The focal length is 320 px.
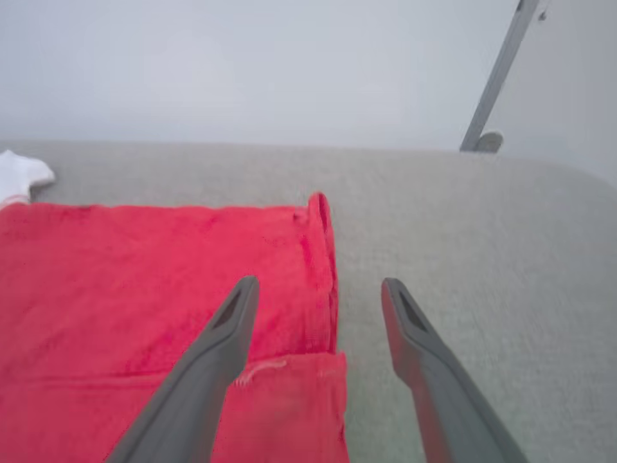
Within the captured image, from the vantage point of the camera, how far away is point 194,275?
0.797 feet

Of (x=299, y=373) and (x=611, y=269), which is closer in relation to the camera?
(x=299, y=373)

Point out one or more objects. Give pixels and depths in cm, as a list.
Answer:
- pale wall (225, 65): 44.8 cm
- hem (321, 257): 24.1 cm

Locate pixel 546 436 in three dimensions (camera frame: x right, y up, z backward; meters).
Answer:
(0.142, -0.122, -0.181)

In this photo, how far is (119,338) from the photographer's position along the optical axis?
0.21 meters

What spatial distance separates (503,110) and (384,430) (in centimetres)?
52.3

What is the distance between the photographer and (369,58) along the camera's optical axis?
16.93 inches

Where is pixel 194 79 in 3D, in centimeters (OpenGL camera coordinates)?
(-16.7, 22.3, -46.5)

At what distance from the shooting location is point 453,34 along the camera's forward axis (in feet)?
1.31

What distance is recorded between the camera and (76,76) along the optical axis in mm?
468

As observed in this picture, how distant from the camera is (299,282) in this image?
0.771 ft

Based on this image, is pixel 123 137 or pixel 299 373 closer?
pixel 299 373

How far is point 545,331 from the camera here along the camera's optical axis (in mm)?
221

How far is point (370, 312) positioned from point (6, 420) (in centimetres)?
23.4

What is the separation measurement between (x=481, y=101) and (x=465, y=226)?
0.983 feet

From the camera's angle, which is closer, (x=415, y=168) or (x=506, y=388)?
(x=506, y=388)

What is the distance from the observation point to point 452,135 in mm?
513

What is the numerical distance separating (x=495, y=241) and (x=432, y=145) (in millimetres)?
303
